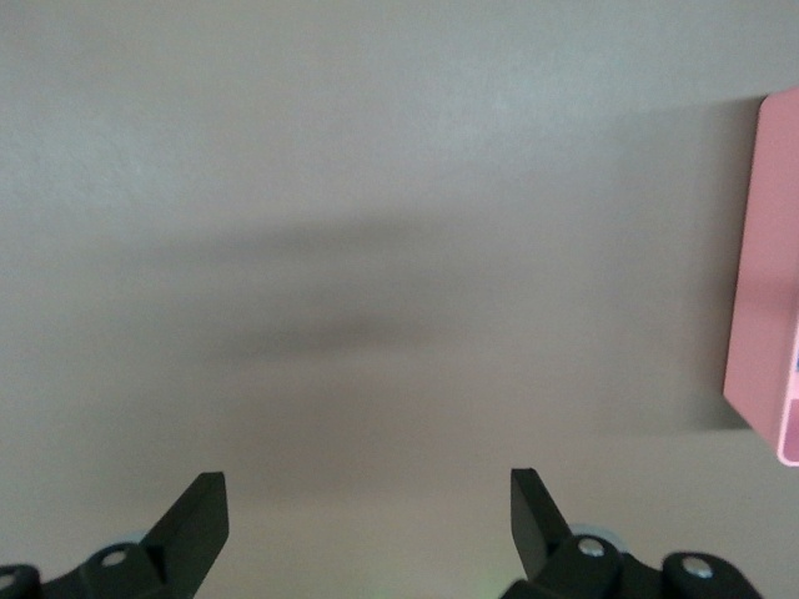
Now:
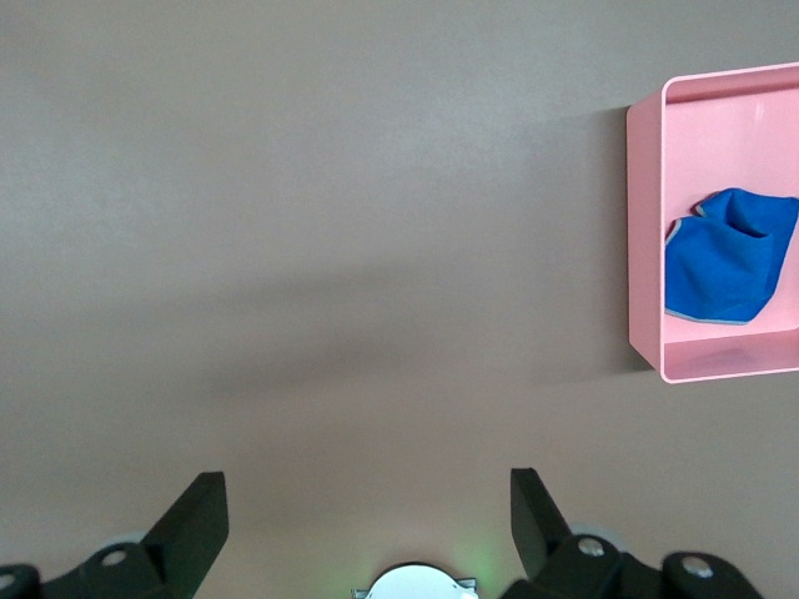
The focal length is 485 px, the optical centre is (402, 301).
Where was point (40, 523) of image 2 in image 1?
[22, 542]
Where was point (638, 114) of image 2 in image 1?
[779, 105]
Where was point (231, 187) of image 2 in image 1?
[242, 178]
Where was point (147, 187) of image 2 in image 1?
[141, 173]
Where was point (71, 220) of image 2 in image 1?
[51, 208]
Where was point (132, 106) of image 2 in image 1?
[123, 71]
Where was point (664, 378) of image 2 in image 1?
[782, 457]
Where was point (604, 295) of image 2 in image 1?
[699, 335]
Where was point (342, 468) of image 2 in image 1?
[361, 511]
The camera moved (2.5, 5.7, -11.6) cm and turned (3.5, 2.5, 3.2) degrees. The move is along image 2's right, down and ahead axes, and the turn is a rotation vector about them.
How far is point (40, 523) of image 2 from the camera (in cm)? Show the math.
Same point in image 1: (22, 542)
Lens distortion: small
Corrected for the turn = (22, 542) rotated by (-3.5, -2.5, -3.2) degrees = (-12, 613)
Shift in y = 613 - 523 = 90 px
Pixels from centre = 613 - 301 = 312 px
Depth = (focal length · move down - pixels from centre · move ahead) / shift = (485 · 5.7 - 312 · (-11.6)) / 90 = (2764.5 - (-3619.2)) / 90 = 6383.7 / 90 = 70.9 cm
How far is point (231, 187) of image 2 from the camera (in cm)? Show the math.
Same point in image 1: (242, 178)
Lens distortion: small
Corrected for the turn = (242, 178) rotated by (-3.5, -2.5, -3.2) degrees = (215, 217)
Shift in y = 217 - 187 = 30 px
Pixels from centre = 217 - 301 = -84 px
Depth = (focal length · move down - pixels from centre · move ahead) / shift = (485 · 5.7 - (-84) · (-11.6)) / 30 = (2764.5 - 974.4) / 30 = 1790.1 / 30 = 59.7 cm
